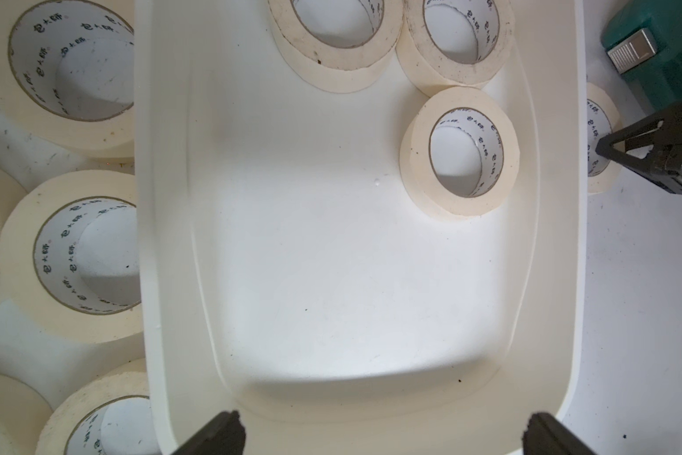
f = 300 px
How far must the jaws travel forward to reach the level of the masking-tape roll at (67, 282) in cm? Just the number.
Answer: 13.0
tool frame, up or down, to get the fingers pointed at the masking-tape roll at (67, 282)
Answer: down
